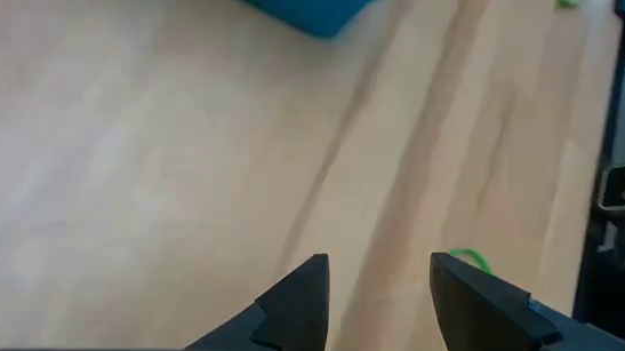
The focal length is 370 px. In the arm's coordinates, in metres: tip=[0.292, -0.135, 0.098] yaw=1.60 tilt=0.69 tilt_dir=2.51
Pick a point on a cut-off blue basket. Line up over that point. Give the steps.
Cut-off blue basket: pixel (319, 23)
Where the gripper would land: (276, 275)
Error right in the picture ≈ 0.015 m
Error up in the picture ≈ 0.147 m
Picture right, in the arm's axes = (cos(yaw), sin(yaw)) = (cos(1.60), sin(1.60)) = (-0.029, 1.000)
Picture up, in the arm's axes = (-sin(yaw), cos(yaw)) = (-1.000, -0.029)
Move = error right × picture right + error up × picture up = 0.015 × (-0.029, 1.000) + 0.147 × (-1.000, -0.029) = (-0.147, 0.011) m
Goal = tip + move = (0.292, -0.135) + (-0.147, 0.011) = (0.145, -0.124) m
Length of the move = √((-0.147)² + 0.011²) = 0.147 m
Lined up before moving (within 0.02 m)? 0.147 ≥ 0.02, so no
